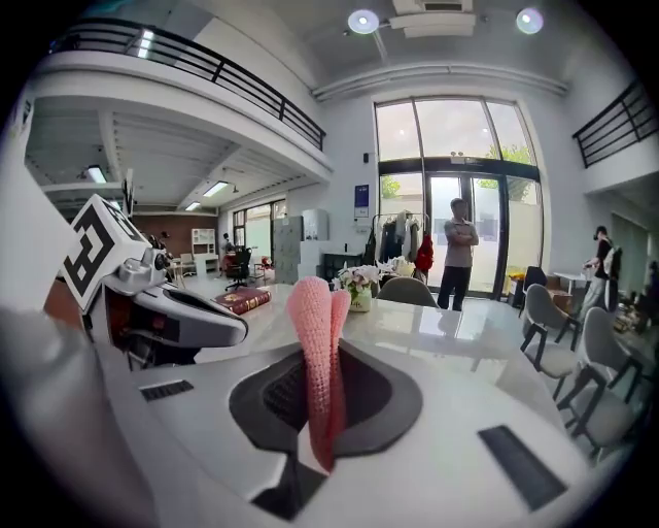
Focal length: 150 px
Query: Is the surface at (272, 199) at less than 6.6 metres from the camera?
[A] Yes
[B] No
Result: A
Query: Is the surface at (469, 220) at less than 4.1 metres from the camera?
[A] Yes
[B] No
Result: A
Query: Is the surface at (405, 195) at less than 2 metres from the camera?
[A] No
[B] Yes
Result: A
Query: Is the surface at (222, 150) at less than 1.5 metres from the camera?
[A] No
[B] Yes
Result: A
